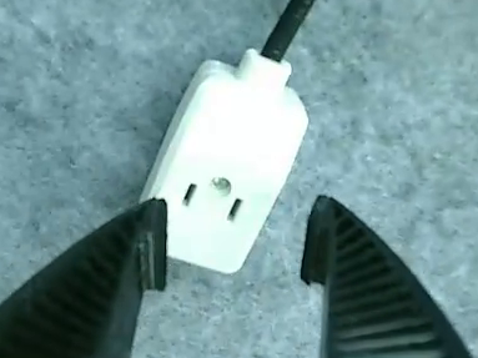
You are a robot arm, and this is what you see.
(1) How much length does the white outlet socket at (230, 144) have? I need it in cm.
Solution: Approximately 5.6 centimeters.
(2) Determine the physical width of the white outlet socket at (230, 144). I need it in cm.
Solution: My estimate is 3.1 centimeters.
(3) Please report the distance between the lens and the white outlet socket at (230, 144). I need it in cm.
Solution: The camera is 13.1 centimeters from the white outlet socket at (230, 144).
